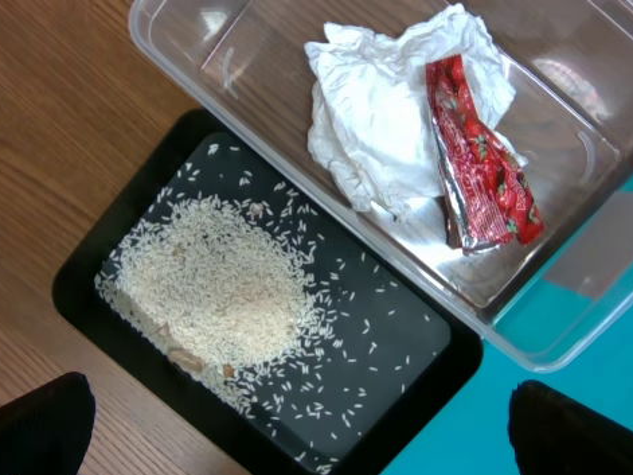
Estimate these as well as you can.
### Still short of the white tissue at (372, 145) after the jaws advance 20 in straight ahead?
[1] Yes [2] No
2

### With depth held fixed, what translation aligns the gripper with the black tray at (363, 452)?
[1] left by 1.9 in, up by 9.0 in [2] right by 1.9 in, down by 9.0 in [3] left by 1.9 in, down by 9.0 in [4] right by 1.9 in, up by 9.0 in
2

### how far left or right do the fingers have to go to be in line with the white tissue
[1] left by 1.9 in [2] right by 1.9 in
2

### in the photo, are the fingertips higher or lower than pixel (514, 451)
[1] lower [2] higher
2

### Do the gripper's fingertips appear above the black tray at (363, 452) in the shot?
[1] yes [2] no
1

